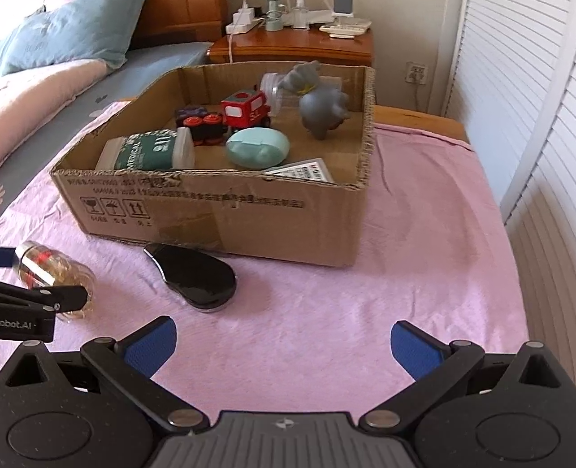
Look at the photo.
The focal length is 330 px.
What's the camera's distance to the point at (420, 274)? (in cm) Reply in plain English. Estimated at 23.5 centimetres.
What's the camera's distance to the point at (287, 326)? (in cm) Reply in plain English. Estimated at 21.3 centimetres.
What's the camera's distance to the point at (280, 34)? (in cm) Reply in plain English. Estimated at 90.7 centimetres.
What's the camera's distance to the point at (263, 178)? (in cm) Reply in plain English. Estimated at 18.9 centimetres.
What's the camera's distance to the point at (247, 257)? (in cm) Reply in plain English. Estimated at 25.0 centimetres.
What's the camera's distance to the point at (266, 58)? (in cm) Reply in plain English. Estimated at 83.4 centimetres.
